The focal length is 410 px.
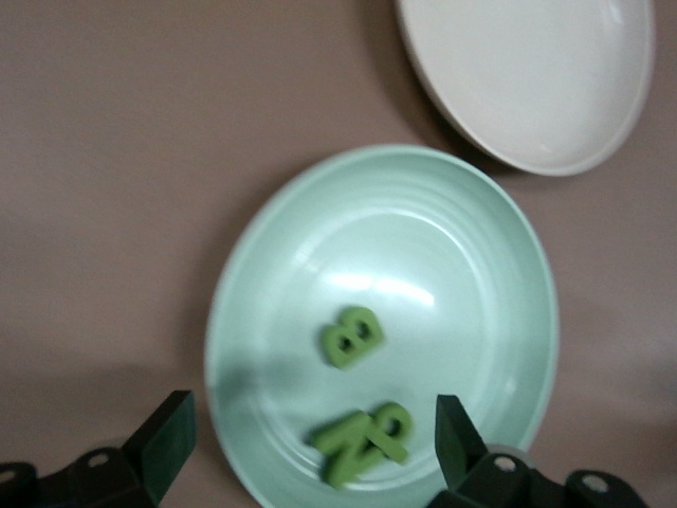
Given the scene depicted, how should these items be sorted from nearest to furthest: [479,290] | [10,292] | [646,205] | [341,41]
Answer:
[10,292] < [341,41] < [479,290] < [646,205]

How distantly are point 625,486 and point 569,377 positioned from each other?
214 mm

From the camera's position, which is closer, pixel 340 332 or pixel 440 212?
pixel 340 332

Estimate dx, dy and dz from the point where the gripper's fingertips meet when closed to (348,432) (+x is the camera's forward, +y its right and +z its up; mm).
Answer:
(43, 14, -26)

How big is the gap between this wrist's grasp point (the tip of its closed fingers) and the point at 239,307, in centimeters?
5.7

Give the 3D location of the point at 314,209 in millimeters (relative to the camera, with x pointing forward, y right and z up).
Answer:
(198, -13, 24)

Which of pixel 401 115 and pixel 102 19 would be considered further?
pixel 401 115

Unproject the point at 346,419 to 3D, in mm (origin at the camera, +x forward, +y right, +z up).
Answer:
(211, 2, -83)

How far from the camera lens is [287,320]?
0.661 feet

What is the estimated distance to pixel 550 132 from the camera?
26.9cm

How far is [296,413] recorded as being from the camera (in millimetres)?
204

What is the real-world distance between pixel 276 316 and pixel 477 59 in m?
0.194

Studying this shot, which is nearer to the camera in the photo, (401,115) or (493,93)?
(401,115)

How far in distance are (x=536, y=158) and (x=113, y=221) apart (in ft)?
0.783

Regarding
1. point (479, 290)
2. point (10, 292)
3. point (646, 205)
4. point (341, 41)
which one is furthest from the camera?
point (646, 205)

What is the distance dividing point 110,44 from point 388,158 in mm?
132

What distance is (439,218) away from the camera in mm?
232

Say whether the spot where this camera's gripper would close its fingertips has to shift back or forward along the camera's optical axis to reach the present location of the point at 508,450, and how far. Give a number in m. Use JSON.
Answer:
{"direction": "back", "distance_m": 0.054}

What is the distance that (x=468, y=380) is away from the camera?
0.245 m

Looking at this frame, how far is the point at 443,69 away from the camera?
0.237 meters

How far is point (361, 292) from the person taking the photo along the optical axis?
0.218 metres

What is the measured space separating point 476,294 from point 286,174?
0.434 feet

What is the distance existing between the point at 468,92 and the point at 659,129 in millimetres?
193

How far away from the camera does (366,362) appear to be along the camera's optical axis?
21.9cm

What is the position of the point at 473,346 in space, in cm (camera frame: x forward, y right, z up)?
(24.6, 7.9, -5.3)

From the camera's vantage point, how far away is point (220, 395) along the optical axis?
17.2 cm

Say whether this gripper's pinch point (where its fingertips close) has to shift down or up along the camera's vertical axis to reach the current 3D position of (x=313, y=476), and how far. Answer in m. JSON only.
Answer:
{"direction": "down", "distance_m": 0.047}
